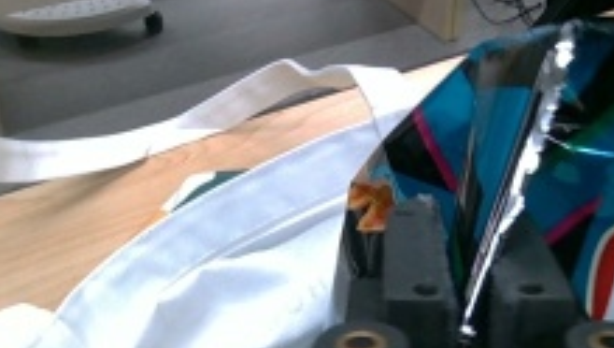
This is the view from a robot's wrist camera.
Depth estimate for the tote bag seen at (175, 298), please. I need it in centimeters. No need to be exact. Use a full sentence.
In this image, the depth of the tote bag seen at (175, 298) is roughly 25 cm.
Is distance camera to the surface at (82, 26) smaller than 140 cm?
Nope
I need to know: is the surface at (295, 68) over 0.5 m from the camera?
Nope
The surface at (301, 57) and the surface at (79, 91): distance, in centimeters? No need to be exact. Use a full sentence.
As the crow flies, the surface at (301, 57) to the surface at (79, 91) is 58 cm.
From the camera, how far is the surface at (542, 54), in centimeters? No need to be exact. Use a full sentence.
The surface at (542, 54) lies at roughly 9 cm from the camera.
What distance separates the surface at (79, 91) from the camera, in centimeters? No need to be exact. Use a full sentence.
The z-distance from the camera to the surface at (79, 91) is 166 cm.
